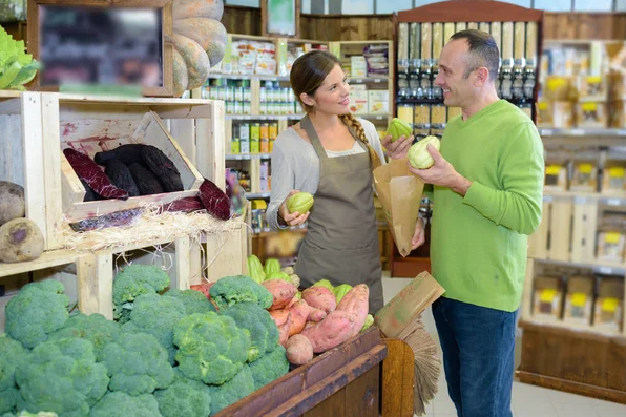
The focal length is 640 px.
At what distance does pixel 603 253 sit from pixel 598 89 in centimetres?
100

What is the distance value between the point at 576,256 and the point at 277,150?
7.25 feet

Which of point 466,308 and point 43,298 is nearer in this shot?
point 43,298

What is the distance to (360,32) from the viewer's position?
8.06 m

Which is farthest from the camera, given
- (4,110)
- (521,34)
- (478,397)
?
(521,34)

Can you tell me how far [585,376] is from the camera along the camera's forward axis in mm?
3952

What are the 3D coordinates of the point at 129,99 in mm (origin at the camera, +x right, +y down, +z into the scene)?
(-601, -358, 2086)

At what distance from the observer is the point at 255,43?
697cm

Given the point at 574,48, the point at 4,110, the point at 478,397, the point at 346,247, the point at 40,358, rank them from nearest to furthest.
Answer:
1. the point at 40,358
2. the point at 4,110
3. the point at 478,397
4. the point at 346,247
5. the point at 574,48

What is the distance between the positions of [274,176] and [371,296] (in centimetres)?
70

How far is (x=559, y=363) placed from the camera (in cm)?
403

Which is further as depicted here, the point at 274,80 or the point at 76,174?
the point at 274,80

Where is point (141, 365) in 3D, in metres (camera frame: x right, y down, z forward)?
(-0.39, 0.35, 1.44)

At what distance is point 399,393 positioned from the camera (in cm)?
212

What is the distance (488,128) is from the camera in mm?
2260

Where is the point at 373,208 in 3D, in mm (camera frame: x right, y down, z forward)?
(274, 0, 2883)

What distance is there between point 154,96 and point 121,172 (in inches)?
11.5

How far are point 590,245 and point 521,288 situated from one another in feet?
5.88

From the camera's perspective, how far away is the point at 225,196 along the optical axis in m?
2.35

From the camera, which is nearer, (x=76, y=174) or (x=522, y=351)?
(x=76, y=174)

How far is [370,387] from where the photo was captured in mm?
2000

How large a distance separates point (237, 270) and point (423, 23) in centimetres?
504

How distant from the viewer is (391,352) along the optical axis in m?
2.12
